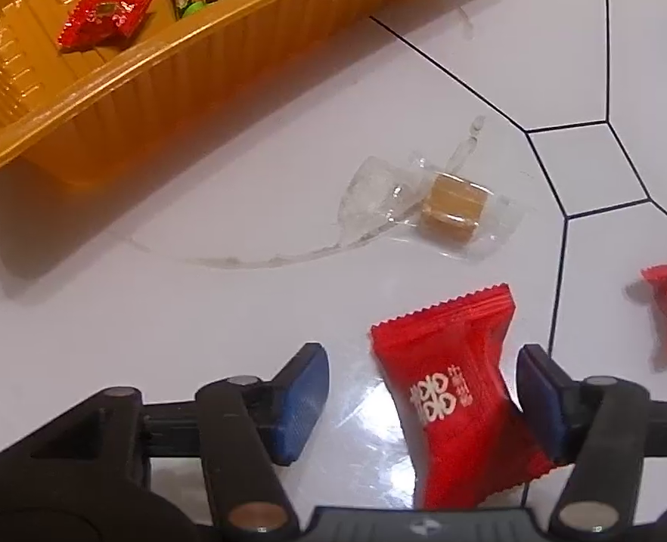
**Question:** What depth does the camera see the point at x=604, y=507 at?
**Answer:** approximately 2.4 in

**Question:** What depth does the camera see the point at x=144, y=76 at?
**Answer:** approximately 6.8 in

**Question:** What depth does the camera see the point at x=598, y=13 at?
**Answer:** approximately 10.6 in

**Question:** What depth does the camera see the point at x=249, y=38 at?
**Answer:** approximately 7.8 in

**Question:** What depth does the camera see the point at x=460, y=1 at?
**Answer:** approximately 10.5 in

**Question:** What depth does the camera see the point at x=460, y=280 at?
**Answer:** approximately 7.8 in

